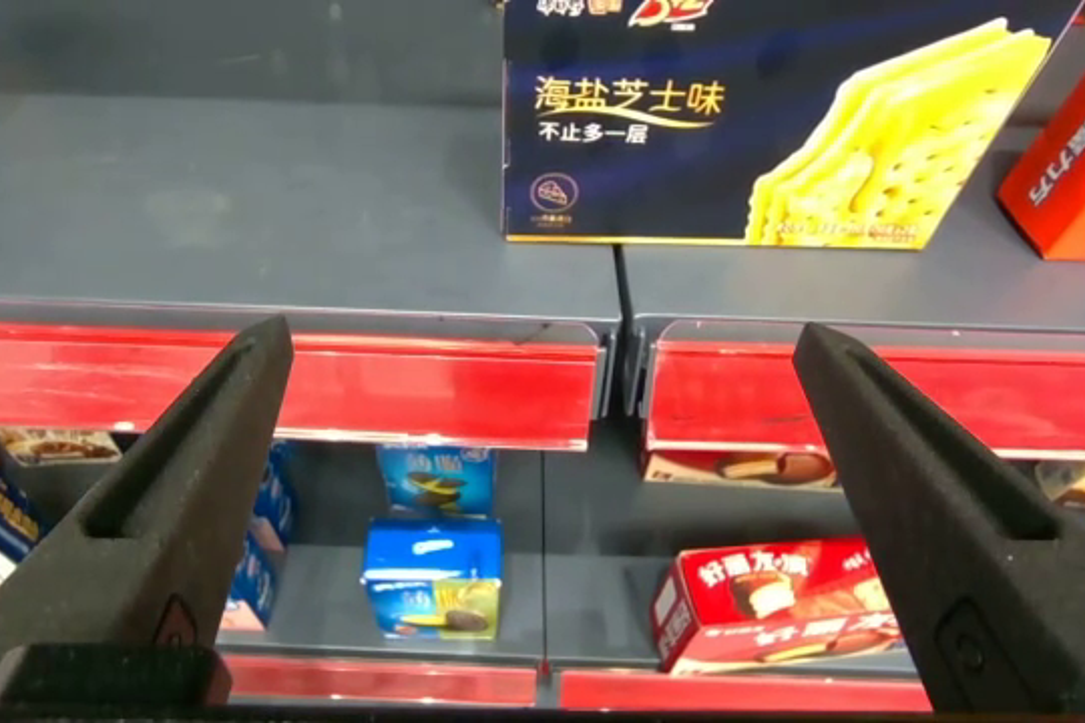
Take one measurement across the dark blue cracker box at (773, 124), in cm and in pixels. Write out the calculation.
Real size ≈ 15.9 cm
Edge pixels: (503, 124), (1001, 124)
Size in pixels = 1001 - 503 = 498 px
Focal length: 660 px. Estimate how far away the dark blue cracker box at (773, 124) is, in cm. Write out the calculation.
Distance = focal length · real size / size in pixels = 660 · 15.9 / 498 = 21.1 cm
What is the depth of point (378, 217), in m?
0.26
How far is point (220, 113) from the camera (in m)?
0.31
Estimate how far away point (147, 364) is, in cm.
23.0
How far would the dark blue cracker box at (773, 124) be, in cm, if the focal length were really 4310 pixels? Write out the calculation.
Distance = focal length · real size / size in pixels = 4310 · 15.9 / 498 = 137.6 cm
